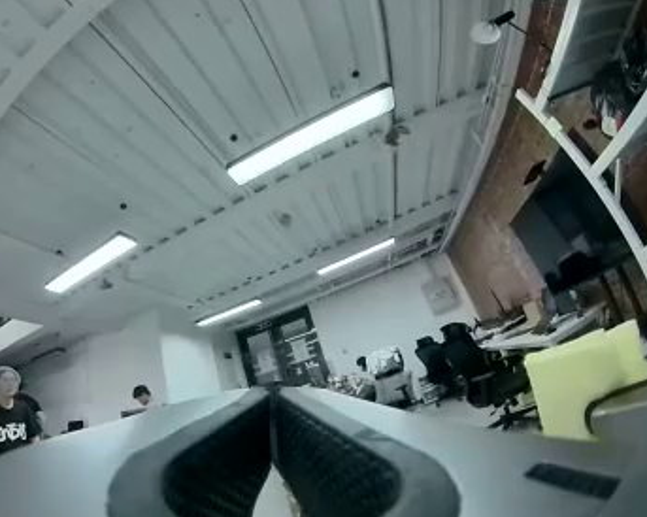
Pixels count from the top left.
Taking depth into account, what's the distance between the spot at [283, 10] and the spot at [102, 200] in centimeters? Number only. 198
What's the camera depth reading for the spot at [255, 55] in centimeters? Number only. 147
What's the depth to the spot at [338, 355] in centimeters? Number only. 518
